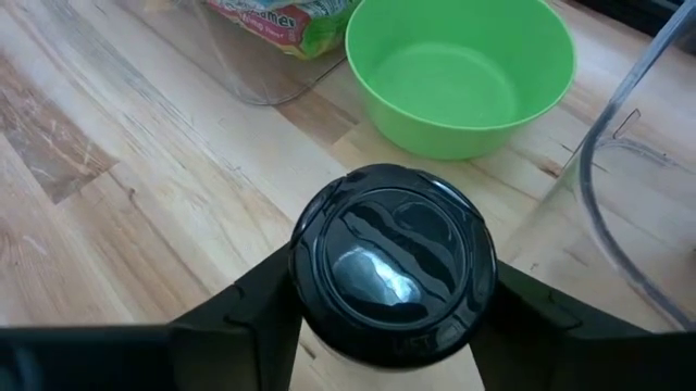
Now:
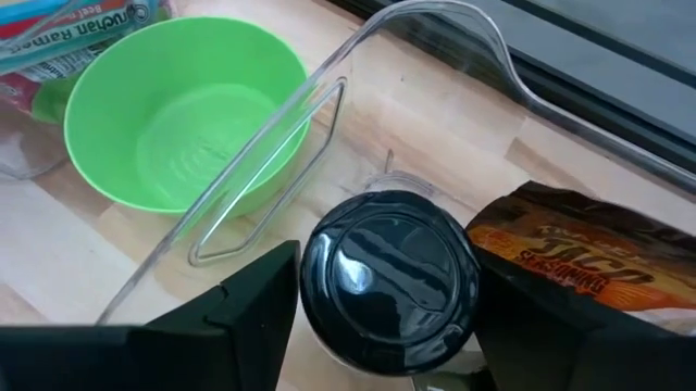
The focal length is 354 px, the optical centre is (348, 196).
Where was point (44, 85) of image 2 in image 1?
[314, 19]
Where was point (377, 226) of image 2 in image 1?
moved
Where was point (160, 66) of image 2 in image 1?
[401, 16]
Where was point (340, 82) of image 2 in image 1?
hidden
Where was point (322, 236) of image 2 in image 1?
moved
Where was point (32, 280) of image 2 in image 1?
[279, 189]
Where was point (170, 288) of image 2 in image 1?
hidden
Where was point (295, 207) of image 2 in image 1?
[518, 159]
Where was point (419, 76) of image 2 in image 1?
[635, 53]
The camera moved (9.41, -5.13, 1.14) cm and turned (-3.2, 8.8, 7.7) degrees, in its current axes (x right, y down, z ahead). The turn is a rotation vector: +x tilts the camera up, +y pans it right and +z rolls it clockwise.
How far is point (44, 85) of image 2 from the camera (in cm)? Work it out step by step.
Match in image 1: (314, 19)
Lens distortion: small
With the camera's turn undone = (314, 19) rotated by (3.2, -8.8, -7.7) degrees = (229, -2)
Disparity in x = 229 - 44 = 185 px
Pixels from centre = 229 - 348 = -119 px
Depth = (focal length × move right - pixels from centre × move ahead) / disparity = (354 × 9.41 - (-119) × 1.14) / 185 = (3331.14 - (-135.66)) / 185 = 3466.8 / 185 = 18.7 cm
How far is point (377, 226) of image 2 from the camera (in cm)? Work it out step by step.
Match in image 1: it moved, so can't triangulate
Estimated depth ≈ 8.7 cm
